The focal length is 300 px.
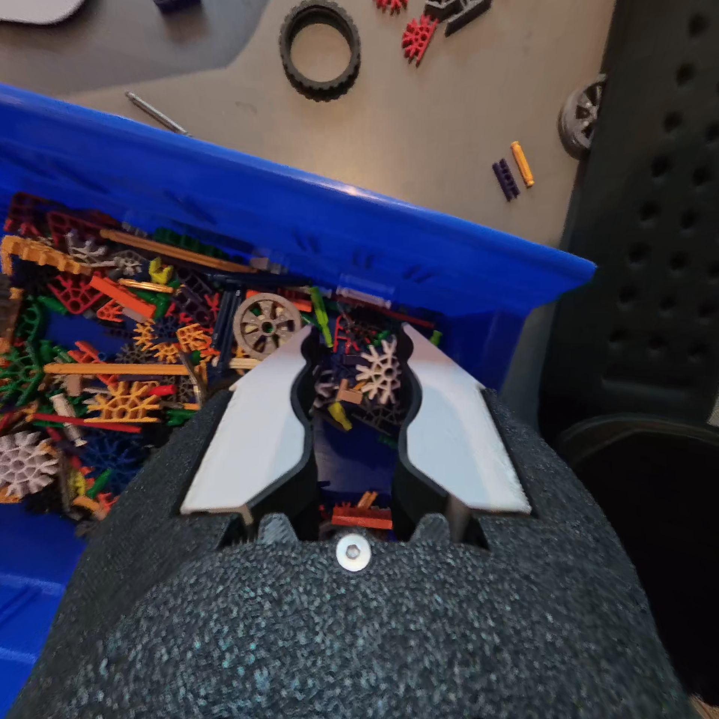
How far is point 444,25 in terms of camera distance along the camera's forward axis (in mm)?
167

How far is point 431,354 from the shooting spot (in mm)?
110

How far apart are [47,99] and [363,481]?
0.208 m

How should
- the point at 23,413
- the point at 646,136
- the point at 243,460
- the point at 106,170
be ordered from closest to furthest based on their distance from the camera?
the point at 243,460, the point at 106,170, the point at 646,136, the point at 23,413

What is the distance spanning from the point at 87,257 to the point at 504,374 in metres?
0.230

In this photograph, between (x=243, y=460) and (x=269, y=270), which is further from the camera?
(x=269, y=270)

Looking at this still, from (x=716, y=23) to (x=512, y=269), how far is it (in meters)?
0.192

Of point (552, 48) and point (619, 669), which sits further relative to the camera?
point (552, 48)

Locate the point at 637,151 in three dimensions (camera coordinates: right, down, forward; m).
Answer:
(0.142, -0.106, 0.154)

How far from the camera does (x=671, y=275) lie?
160 millimetres

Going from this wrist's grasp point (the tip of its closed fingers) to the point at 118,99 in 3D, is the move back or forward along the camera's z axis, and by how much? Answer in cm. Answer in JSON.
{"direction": "forward", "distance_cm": 2.0}

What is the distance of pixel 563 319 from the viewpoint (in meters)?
0.169

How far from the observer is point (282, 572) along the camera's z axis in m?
0.049

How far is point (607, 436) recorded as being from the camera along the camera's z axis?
0.413 ft

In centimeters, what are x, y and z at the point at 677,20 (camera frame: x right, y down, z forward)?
(15.5, -16.5, 14.7)

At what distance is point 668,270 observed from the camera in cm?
16.0

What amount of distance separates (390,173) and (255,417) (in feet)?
0.536

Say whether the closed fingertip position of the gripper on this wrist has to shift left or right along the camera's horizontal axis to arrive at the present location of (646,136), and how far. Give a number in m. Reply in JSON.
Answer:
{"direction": "right", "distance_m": 0.145}

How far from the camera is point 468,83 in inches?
6.73

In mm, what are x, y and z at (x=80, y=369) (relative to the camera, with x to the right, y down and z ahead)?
(-161, 6, 175)

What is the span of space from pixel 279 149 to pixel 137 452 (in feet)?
0.644

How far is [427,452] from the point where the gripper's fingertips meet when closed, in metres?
0.088

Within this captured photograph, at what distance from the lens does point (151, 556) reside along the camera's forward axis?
0.178ft

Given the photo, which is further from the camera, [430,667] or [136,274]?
[136,274]

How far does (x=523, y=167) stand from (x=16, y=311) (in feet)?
0.992

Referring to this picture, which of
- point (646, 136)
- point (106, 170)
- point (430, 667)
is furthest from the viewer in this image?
point (646, 136)

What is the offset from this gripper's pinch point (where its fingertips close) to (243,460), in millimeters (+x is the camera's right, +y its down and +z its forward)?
(-28, 39, -80)
